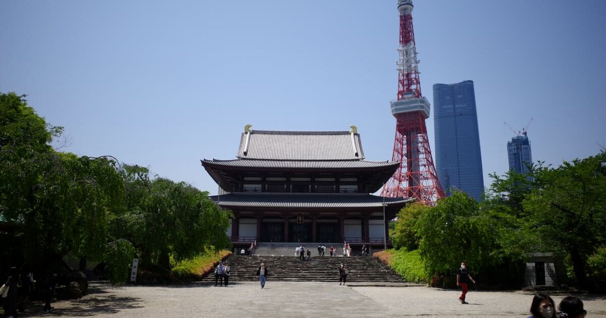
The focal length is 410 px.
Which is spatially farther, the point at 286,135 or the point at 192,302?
the point at 286,135

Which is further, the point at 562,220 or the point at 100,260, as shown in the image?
the point at 562,220

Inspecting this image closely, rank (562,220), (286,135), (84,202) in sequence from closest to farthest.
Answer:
(84,202), (562,220), (286,135)

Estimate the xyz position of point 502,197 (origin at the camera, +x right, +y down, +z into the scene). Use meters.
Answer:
(12.46, 2.42, 25.48)

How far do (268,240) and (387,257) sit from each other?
14.2m

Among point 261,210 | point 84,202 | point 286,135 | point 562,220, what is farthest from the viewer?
point 286,135

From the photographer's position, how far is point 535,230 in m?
17.3

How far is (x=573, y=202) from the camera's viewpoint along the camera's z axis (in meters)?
15.8

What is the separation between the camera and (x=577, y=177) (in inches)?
627

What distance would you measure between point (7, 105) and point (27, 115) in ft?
7.81

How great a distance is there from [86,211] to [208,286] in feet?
33.7

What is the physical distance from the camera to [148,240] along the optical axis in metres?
20.6

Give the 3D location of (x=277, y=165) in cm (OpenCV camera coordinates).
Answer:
(-256, 63, 4084)

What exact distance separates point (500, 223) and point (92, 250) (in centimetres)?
1795

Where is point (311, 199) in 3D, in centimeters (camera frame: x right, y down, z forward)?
(81, 391, 3969)

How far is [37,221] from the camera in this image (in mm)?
11711

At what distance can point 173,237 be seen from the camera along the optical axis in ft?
68.7

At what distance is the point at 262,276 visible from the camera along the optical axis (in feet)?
64.4

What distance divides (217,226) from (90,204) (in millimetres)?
11781

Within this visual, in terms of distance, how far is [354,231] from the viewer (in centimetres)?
3962

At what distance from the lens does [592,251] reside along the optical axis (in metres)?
17.1

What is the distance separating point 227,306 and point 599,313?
10776 mm

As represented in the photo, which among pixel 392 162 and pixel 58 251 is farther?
pixel 392 162
